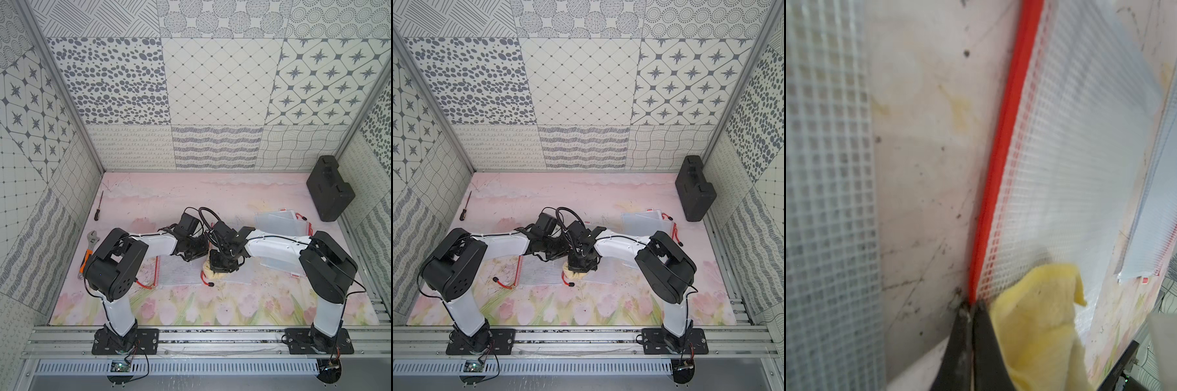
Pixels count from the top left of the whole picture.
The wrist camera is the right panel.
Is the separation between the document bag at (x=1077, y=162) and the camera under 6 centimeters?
nope
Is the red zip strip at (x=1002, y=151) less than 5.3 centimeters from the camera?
nope
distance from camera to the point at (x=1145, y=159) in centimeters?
18.6 centimeters
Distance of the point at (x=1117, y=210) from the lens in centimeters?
17.5 centimeters
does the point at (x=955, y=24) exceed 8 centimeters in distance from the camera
nope
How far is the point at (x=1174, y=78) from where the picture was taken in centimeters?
18.0 centimeters
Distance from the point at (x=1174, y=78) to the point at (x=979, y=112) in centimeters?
20.0 centimeters
